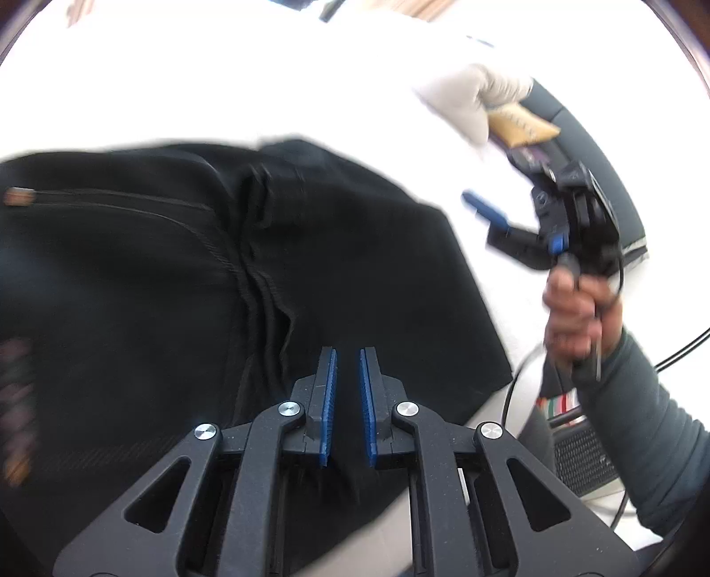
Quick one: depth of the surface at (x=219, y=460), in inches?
Estimated at 2.4 in.
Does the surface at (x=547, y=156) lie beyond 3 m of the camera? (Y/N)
N
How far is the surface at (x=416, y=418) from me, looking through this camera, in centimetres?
7.5 cm, roughly.
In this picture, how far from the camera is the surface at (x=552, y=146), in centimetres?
Roughly 140.9 cm from the viewpoint.
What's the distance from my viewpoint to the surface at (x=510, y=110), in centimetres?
Looks like 123.1 cm.
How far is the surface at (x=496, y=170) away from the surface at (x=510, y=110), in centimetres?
Best guess: 66.3 cm.
